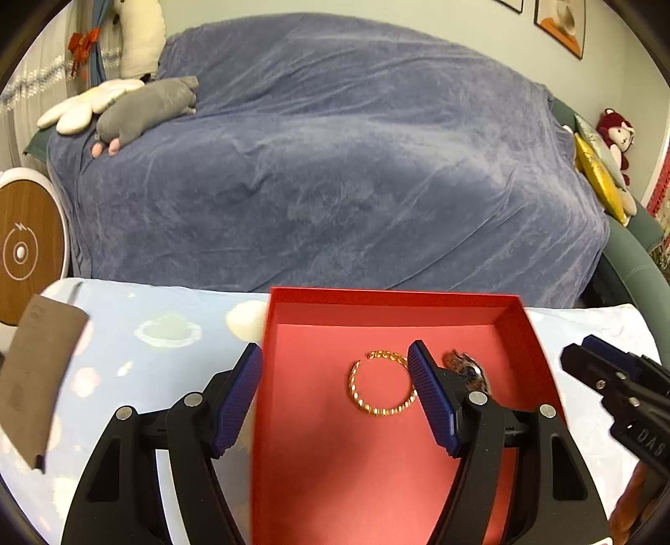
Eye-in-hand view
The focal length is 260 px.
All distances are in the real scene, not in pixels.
I'd like to know the distance between the spot at pixel <216, 155> and the spot at pixel <277, 456>.
Answer:
63.6 cm
Estimate the distance from the camera to the spot at pixel <277, 456>.
Answer:
15.1 cm
What depth would a depth sensor at the camera report for the spot at pixel <341, 65>?
Answer:
70.0 cm
Who's closer to the camera, the spot at pixel <436, 408> or the spot at pixel <503, 420>?
Answer:
the spot at pixel <503, 420>
Quick one: depth of the spot at pixel <488, 379>?
Answer:
19.6 cm
Guess how far the spot at pixel <470, 419> is from the lens.
Answer:
6.7 cm
Can you tell how far the spot at pixel <216, 155> is from the camera?
Answer:
53.8 cm
